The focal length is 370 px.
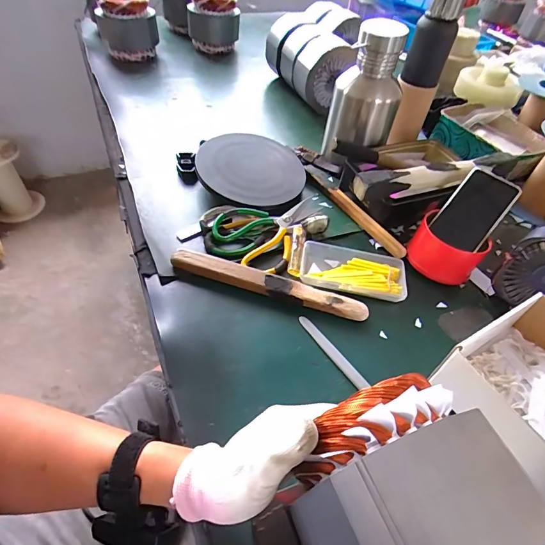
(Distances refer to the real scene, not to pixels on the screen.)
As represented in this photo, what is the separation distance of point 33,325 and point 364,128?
1.243 meters

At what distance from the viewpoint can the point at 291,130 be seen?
92.5cm

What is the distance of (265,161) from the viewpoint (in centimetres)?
69.2

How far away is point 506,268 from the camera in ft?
1.802

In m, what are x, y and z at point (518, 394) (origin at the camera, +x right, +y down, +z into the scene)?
(0.278, 0.138, 0.422)

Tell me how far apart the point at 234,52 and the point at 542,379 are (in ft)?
3.908

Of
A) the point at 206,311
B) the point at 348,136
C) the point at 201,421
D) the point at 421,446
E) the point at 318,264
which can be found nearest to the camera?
the point at 421,446

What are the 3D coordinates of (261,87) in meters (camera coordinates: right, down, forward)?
(-0.030, -0.533, 1.074)

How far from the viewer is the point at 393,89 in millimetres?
669

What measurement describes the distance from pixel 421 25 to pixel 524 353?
2.026ft

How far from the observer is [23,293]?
4.767 ft

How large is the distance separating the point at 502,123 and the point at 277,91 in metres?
0.561

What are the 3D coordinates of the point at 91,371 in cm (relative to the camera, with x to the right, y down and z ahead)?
(-60.5, 33.2, 124.6)

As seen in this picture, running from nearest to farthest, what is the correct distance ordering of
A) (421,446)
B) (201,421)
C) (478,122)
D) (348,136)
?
(421,446), (201,421), (348,136), (478,122)

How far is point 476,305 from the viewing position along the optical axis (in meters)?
0.558

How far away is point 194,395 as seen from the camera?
428 mm

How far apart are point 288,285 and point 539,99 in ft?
2.600

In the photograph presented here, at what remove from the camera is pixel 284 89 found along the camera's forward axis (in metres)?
1.040

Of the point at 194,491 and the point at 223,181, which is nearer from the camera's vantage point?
the point at 194,491

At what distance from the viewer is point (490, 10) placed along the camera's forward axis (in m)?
1.618

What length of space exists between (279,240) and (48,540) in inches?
18.40

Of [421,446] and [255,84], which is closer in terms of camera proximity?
[421,446]

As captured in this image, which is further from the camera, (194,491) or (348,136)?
(348,136)
